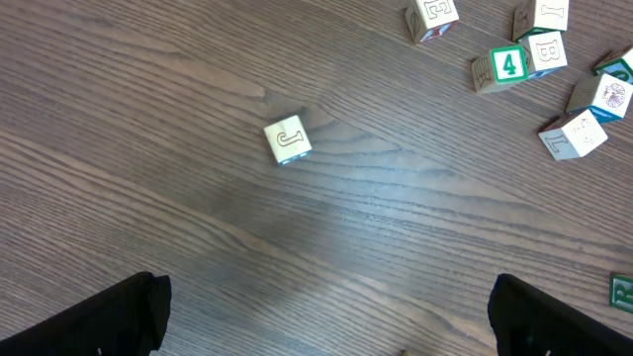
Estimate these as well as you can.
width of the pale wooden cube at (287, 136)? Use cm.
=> 2.9 centimetres.
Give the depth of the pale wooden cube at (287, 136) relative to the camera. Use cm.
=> 25.6 centimetres.
